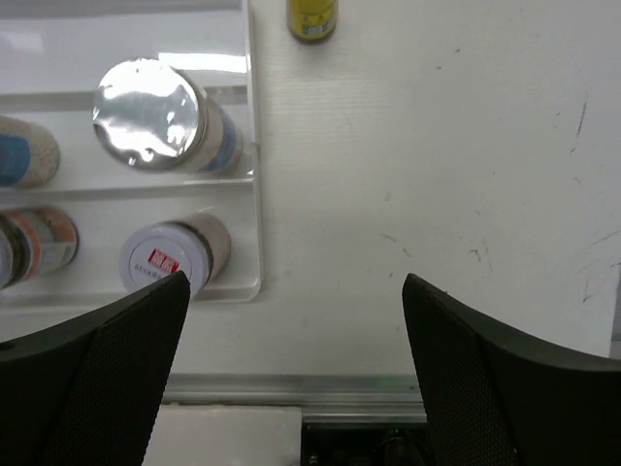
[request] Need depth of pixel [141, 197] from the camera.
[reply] Around 0.352 m.
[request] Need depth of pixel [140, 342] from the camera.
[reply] Around 0.107 m.
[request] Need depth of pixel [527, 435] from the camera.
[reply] Around 0.065 m.
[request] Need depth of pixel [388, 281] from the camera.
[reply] Around 0.370 m.
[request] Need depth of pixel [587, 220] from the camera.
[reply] Around 0.362 m.
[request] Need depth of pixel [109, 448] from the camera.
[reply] Around 0.092 m.
